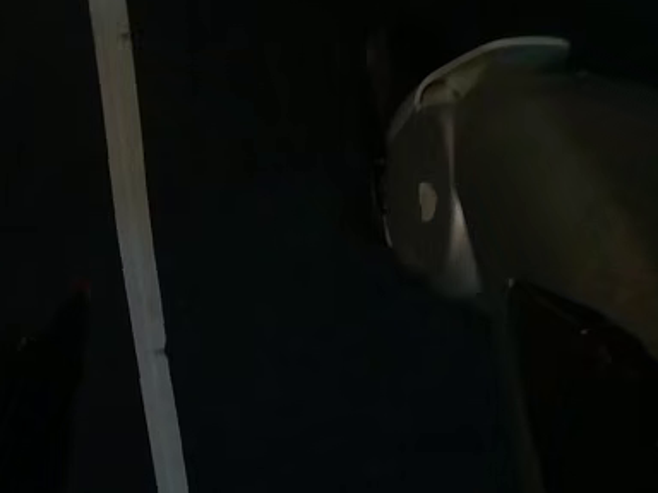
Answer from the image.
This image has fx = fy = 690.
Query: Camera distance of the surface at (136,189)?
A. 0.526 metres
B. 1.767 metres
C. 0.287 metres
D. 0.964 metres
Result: A
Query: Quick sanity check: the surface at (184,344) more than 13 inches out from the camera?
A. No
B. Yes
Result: B
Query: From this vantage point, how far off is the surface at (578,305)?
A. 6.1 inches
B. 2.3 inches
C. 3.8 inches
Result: C
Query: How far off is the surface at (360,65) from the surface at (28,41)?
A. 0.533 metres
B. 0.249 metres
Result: B
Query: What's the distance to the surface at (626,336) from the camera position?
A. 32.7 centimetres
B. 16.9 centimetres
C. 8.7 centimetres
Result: C
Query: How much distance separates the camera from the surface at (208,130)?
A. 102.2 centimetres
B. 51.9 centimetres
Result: B
